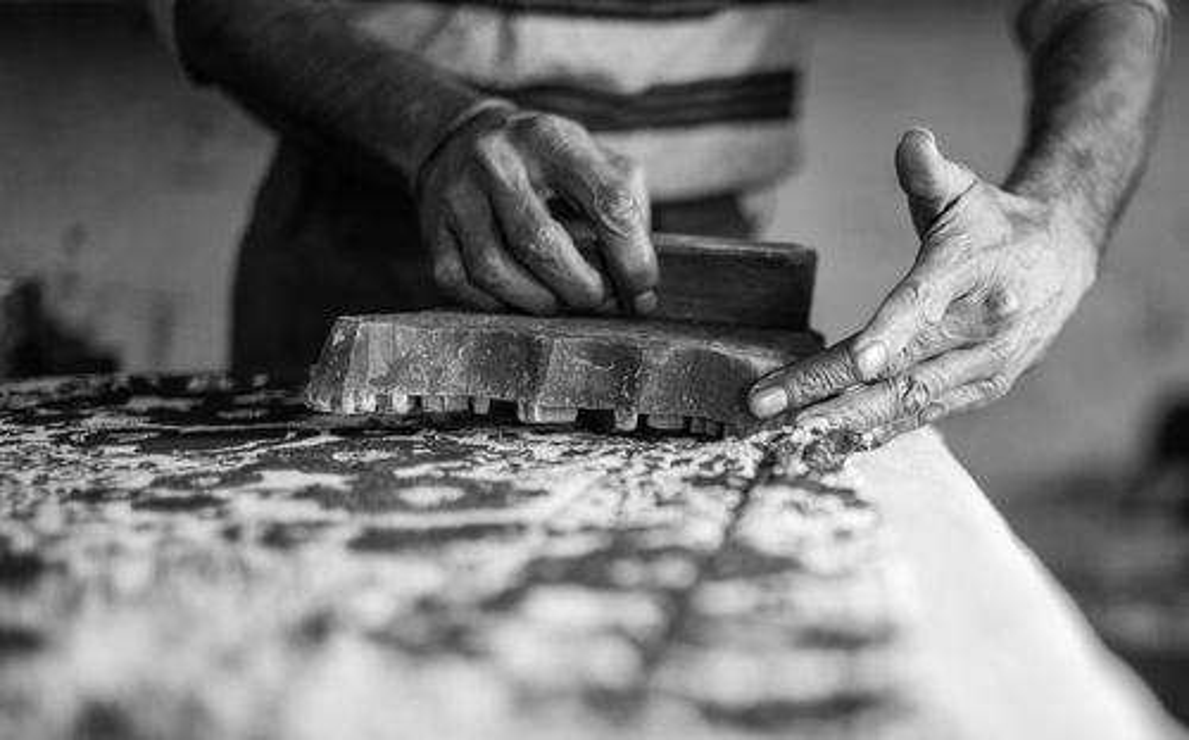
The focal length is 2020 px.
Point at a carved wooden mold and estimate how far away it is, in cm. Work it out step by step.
Location: (550, 370)
Edges: (317, 365), (812, 350)
Size in the image = √((812 - 317)² + (365 - 350)²) = 495 px
Actual size ≈ 23.0 cm
Distance = focal length · actual size / size in the image = 2020 · 23.0 / 495 = 93.9 cm
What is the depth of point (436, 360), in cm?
94.4
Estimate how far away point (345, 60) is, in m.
1.152
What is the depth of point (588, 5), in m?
1.248
